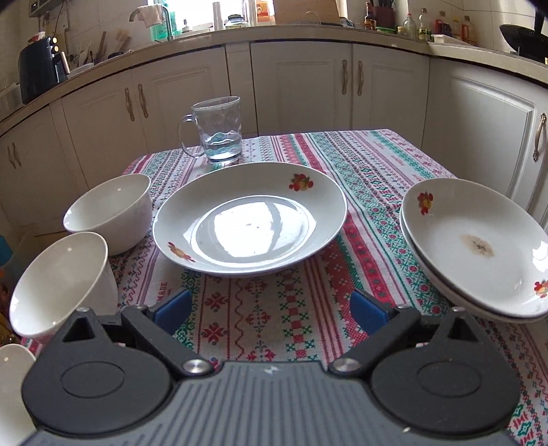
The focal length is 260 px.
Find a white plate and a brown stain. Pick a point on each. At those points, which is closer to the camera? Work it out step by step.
White plate: at (253, 219), depth ≈ 26.7 cm
Brown stain: at (474, 243), depth ≈ 19.4 cm
Compare the depths: 19.4 < 26.7
Answer: brown stain
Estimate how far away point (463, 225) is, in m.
0.216
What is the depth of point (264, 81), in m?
0.821
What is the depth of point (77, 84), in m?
0.663
